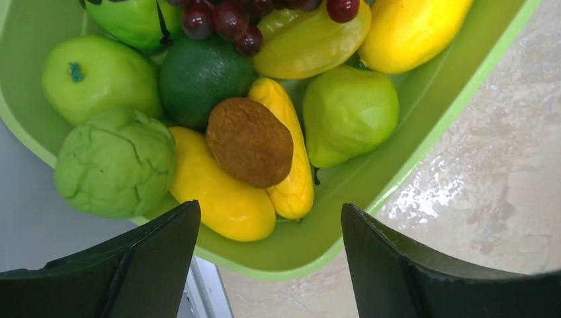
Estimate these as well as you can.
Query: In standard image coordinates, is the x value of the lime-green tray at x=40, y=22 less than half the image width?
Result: yes
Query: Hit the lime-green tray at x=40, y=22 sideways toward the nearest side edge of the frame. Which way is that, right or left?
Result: left
